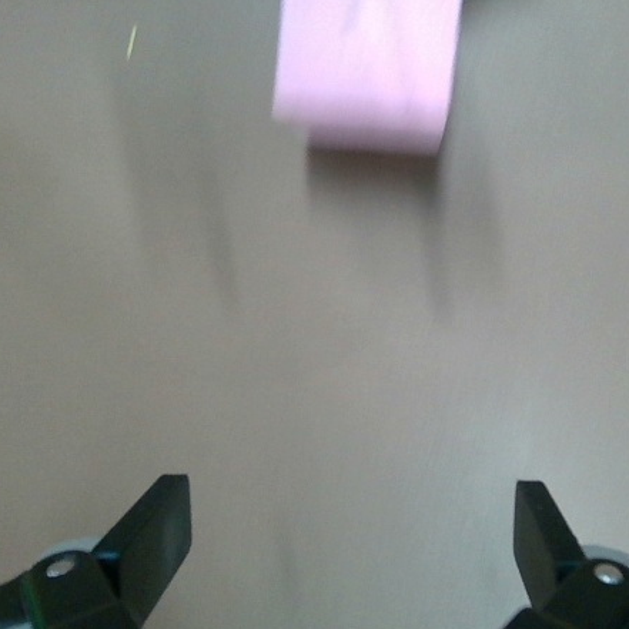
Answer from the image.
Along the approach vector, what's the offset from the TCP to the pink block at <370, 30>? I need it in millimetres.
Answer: 36 mm.
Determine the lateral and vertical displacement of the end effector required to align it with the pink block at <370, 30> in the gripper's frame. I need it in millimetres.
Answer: Right: 4 mm; up: 151 mm.
